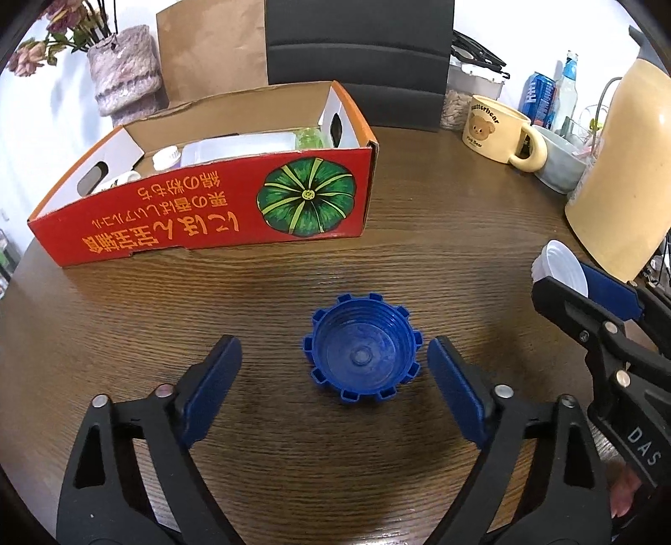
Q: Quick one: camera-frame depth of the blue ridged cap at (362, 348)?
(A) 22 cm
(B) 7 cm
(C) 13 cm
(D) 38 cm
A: C
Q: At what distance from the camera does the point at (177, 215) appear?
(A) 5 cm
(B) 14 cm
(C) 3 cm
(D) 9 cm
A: B
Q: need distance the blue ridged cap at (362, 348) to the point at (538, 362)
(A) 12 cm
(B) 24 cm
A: A
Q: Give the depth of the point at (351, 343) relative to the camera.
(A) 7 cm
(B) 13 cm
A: B
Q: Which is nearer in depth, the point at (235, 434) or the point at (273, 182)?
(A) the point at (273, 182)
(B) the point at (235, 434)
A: B
